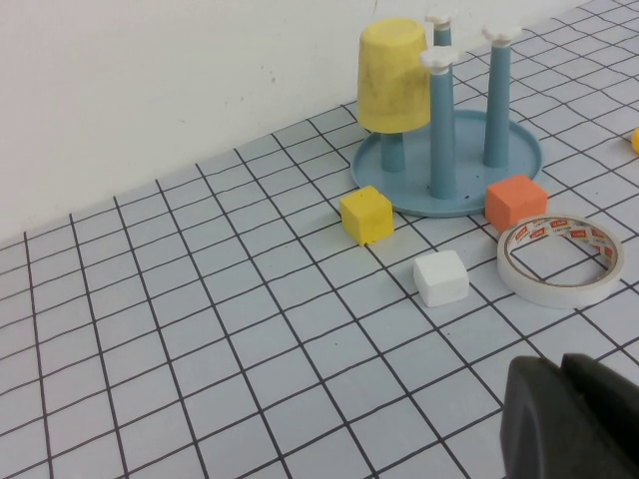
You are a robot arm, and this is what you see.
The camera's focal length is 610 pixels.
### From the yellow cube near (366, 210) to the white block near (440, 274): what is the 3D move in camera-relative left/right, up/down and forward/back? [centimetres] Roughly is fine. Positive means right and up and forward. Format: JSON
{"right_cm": 5, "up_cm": -5, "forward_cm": -6}

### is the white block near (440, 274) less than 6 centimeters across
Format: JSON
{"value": true}

